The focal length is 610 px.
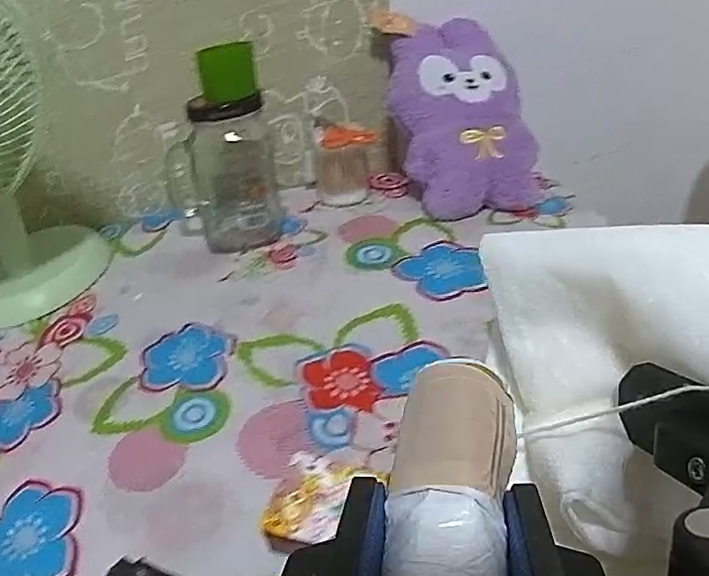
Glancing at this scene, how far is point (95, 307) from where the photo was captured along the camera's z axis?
513mm

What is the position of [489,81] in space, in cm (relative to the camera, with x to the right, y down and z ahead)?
(12.9, -20.8, 57.9)

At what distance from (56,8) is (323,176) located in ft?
1.145

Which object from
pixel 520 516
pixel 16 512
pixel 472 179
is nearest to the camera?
pixel 520 516

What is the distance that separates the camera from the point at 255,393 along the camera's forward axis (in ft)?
1.294

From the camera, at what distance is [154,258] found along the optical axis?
22.80 inches

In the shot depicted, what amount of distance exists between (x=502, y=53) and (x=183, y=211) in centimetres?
40.5

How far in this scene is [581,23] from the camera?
0.654 meters

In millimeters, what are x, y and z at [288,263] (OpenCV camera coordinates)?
(-58, -22, 539)

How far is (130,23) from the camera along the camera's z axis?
22.46 inches

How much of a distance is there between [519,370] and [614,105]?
0.694 meters

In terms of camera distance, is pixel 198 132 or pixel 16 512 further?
pixel 198 132

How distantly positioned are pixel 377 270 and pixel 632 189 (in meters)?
0.469

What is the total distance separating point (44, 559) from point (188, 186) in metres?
0.465

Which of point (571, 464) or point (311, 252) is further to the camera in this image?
point (311, 252)

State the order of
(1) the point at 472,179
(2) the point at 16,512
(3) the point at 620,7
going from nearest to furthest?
(2) the point at 16,512 < (1) the point at 472,179 < (3) the point at 620,7

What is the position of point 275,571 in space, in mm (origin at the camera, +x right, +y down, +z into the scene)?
(-42, 138, 277)

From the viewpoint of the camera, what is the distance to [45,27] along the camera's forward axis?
0.549 m

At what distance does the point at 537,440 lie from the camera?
13.1 cm

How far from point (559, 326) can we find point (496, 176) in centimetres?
45.8

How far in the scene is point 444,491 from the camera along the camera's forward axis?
10.7cm

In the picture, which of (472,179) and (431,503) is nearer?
(431,503)

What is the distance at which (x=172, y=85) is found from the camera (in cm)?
61.5
